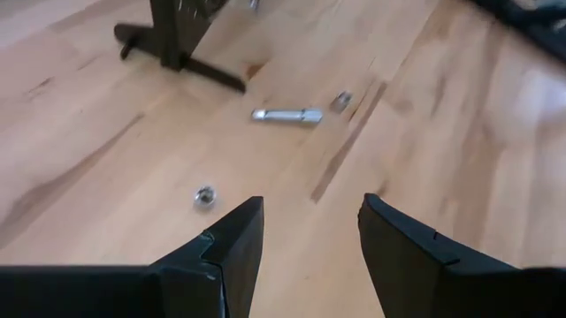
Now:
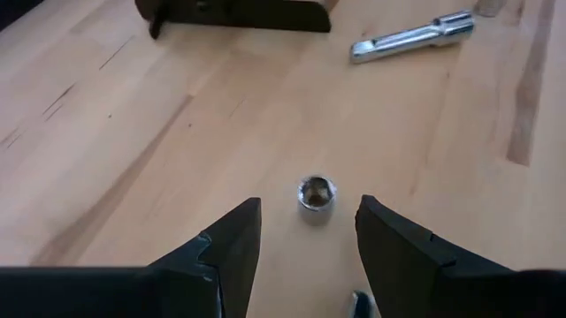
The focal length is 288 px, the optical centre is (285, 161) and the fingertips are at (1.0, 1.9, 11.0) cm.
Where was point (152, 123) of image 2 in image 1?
[112, 126]
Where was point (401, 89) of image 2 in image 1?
[272, 145]
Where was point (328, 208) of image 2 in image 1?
[210, 206]
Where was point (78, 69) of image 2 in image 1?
[57, 65]
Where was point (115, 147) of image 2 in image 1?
[82, 137]
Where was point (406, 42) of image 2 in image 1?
[283, 118]
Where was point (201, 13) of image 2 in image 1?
[161, 53]
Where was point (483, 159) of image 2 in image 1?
[298, 196]
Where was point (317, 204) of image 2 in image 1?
[204, 202]
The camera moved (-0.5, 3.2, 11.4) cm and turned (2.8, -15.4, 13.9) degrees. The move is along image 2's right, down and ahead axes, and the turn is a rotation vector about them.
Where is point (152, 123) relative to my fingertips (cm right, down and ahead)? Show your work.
Match in image 1: (112, 126)
Lens distortion: small
Corrected for the turn = (112, 126) rotated by (-2.8, 15.4, -13.9) degrees = (203, 172)
Disparity in x = 203 - 152 = 51 px
Pixels from centre = 203 - 285 = -82 px
Depth = (focal length * move right - pixels from centre * move ahead) / disparity = (288 * (-0.5) - (-82) * 11.4) / 51 = (-144 - (-934.8)) / 51 = 790.8 / 51 = 15.5 cm
Right of the camera = (x - centre x) * depth / focal length = (152 - 285) * 15.5 / 288 = -7.2 cm
Down from the camera = (y - centre y) * depth / focal length = (123 - 161) * 15.5 / 288 = -2.0 cm
Offset = (right, down, depth) - fingertips = (-7.2, -2.0, 15.5) - (1.0, 1.9, 11.0) = (-8.2, -3.9, 4.5) cm
Would closing now pinch that exact spot? no
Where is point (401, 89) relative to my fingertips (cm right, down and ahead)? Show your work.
Match in image 1: (272, 145)
Lens distortion: small
Corrected for the turn = (272, 145) rotated by (-2.8, 15.4, -13.9) degrees = (348, 153)
Disparity in y = 153 - 89 = 64 px
Pixels from centre = 153 - 161 = -8 px
Depth = (focal length * move down - pixels from centre * move ahead) / disparity = (288 * 3.2 - (-8) * 11.4) / 64 = (921.6 - (-91.2)) / 64 = 1012.8 / 64 = 15.8 cm
Right of the camera = (x - centre x) * depth / focal length = (401 - 285) * 15.8 / 288 = 6.4 cm
Down from the camera = (y - centre y) * depth / focal length = (89 - 161) * 15.8 / 288 = -4.0 cm
Offset = (right, down, depth) - fingertips = (6.4, -4.0, 15.8) - (1.0, 1.9, 11.0) = (5.4, -5.9, 4.8) cm
Would closing now pinch that exact spot? no
